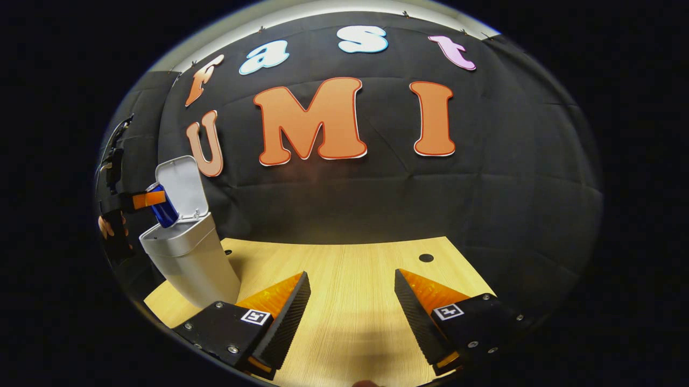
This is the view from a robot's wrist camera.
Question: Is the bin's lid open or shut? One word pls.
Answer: Open

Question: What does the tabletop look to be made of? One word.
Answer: Wood

Question: Give an estimate of the distance between pixel <366, 165> and the wooden table seen at <350, 269>. Give it in centimetres. Round it. Answer in a sentence.
Answer: distance from pixel <366, 165> to the wooden table seen at <350, 269> is roughly 38 centimetres

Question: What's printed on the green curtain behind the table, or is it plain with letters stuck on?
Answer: The curtain is black, not green, with letters stuck on it.

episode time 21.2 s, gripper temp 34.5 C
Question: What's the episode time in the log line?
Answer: 21.2 s

Question: Looking at this photo, what's the depth of the wooden table seen at <350, 269> in centimetres? Round it. Answer in a sentence.
Answer: Along the camera's viewing axis, the wooden table seen at <350, 269> is 51 centimetres out.

Question: How far is pixel <479, 169> from where the picture was taken in centimetres? Round it. Answer in a sentence.
Answer: The estimated depth of pixel <479, 169> from the camera is 51 centimetres.

